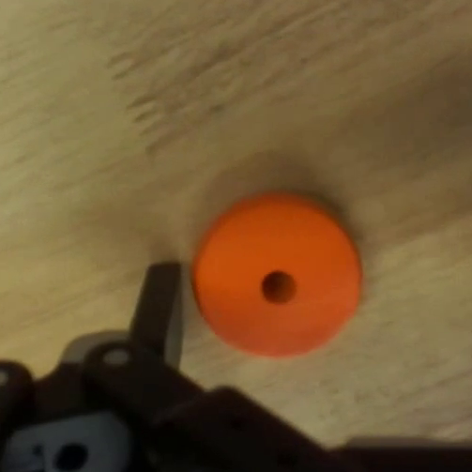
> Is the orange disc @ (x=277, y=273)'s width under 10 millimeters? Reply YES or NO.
NO
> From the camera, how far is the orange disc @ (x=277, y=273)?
15.0 centimeters
